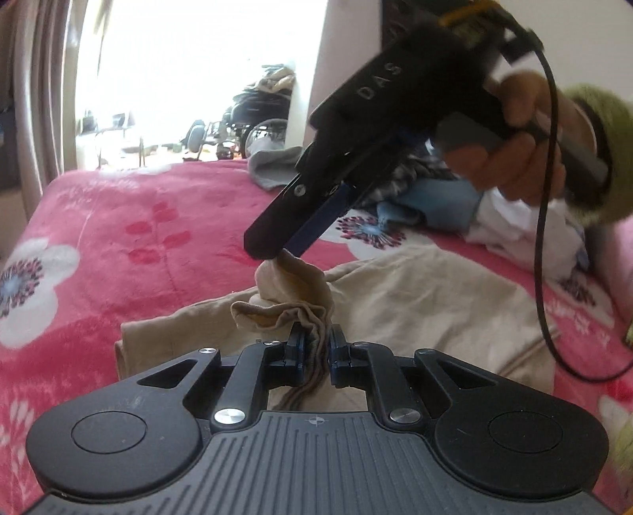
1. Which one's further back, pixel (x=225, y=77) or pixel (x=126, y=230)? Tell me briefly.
Farther: pixel (x=225, y=77)
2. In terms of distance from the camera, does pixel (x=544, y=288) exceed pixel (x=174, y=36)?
nope
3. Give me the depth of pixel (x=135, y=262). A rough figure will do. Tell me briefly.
The depth is 0.3 metres.
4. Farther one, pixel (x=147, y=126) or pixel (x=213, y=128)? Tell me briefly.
Farther: pixel (x=213, y=128)
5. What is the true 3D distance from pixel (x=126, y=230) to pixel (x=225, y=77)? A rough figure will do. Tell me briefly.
It's about 2.4 metres.
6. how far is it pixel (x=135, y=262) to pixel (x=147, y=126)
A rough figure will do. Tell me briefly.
roughly 2.1 metres
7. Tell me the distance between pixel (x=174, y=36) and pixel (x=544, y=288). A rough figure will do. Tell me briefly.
That's roughly 2.9 metres.
